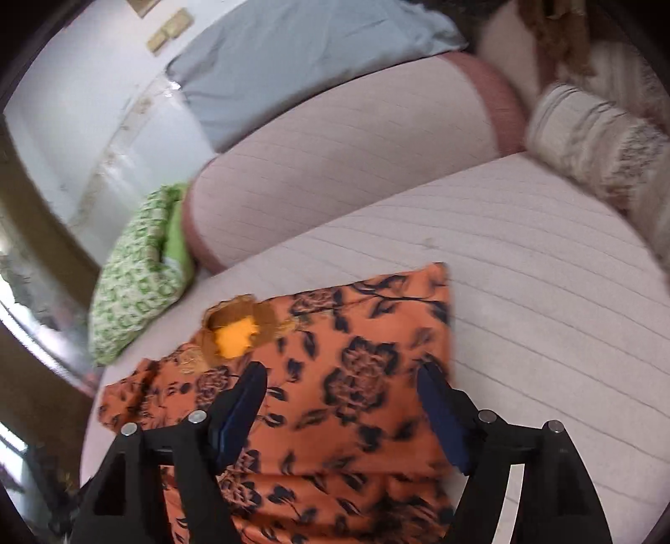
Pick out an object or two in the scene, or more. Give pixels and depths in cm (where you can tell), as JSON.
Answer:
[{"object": "pale striped bolster", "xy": [586, 142]}, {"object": "collar", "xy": [239, 327], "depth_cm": 32.4}]

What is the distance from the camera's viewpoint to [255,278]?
443mm

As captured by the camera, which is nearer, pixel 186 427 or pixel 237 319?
pixel 186 427

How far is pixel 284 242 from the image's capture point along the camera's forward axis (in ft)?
1.600

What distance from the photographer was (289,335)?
28.0cm

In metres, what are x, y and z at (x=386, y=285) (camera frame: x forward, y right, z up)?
(0.255, 0.047, 0.009)

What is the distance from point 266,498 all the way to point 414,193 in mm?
442

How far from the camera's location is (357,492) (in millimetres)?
142

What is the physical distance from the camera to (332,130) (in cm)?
36.8

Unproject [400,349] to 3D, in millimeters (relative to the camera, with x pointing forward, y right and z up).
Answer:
(199, 48, -44)

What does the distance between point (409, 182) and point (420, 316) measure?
0.917 ft

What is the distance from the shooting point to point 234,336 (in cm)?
32.2

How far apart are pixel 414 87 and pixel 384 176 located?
176mm

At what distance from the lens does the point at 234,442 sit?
70mm

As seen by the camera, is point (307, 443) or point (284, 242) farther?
point (284, 242)

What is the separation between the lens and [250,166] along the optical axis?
42.6cm

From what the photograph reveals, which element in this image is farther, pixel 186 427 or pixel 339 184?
pixel 339 184

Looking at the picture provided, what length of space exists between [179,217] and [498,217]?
72.1 cm
